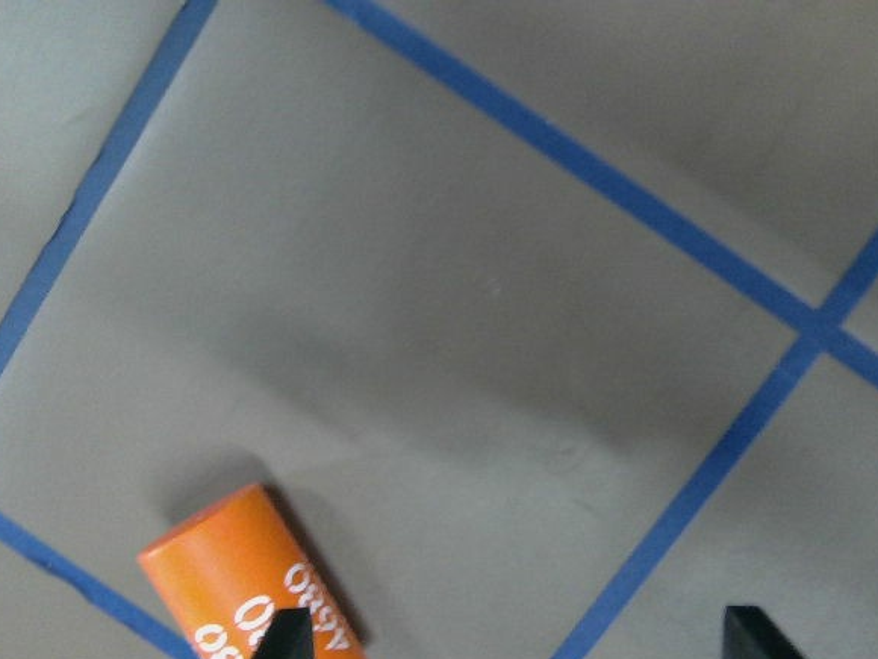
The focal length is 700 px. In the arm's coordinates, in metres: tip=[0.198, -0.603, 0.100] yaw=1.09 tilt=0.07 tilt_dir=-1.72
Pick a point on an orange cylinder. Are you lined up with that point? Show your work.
Orange cylinder: pixel (232, 567)
Spot straight below the gripper: (519, 491)
Error right in the image ≈ -0.093 m
Error up in the image ≈ -0.015 m
Image right, in the arm's axes = (cos(yaw), sin(yaw)) = (cos(1.09), sin(1.09)) = (0.462, 0.887)
Image up, in the arm's axes = (-sin(yaw), cos(yaw)) = (-0.887, 0.462)
Move = error right × image right + error up × image up = -0.093 × (0.462, 0.887) + (-0.015) × (-0.887, 0.462) = (-0.030, -0.089) m
Goal = tip + move = (0.198, -0.603) + (-0.030, -0.089) = (0.168, -0.692) m
Distance to move = √((-0.030)² + (-0.089)²) = 0.094 m
Lined up (within 0.02 m)? 0.094 ≥ 0.02, so no
